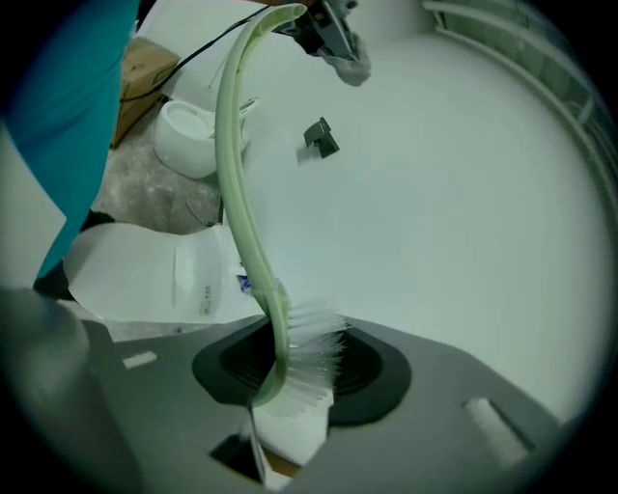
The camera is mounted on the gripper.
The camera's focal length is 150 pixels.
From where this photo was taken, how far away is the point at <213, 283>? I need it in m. I'd estimate 0.464 metres.
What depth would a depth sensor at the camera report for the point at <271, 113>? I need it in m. It's 1.071 metres away.
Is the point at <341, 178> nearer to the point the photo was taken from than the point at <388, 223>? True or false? false
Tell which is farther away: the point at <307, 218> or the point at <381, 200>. the point at <307, 218>
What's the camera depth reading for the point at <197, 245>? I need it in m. Maybe 0.537 metres.
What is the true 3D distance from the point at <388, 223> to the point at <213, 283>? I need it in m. The distance is about 0.656 metres.
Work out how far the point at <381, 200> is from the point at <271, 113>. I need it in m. Around 1.340 metres.
